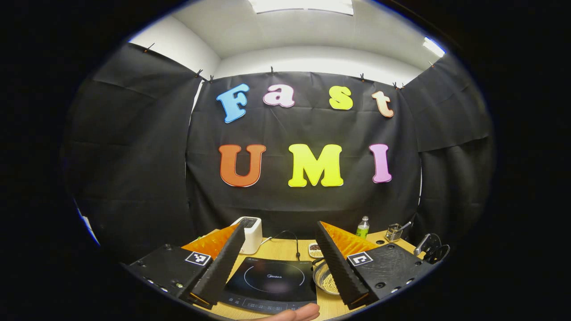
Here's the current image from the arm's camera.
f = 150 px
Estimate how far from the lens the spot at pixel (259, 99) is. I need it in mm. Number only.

938

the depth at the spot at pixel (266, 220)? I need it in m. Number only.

0.796

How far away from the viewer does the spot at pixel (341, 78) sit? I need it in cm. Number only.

91.8

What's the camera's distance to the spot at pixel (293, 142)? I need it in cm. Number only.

87.5

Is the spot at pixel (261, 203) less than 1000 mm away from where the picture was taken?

yes

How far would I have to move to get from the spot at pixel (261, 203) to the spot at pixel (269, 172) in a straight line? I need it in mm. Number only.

218

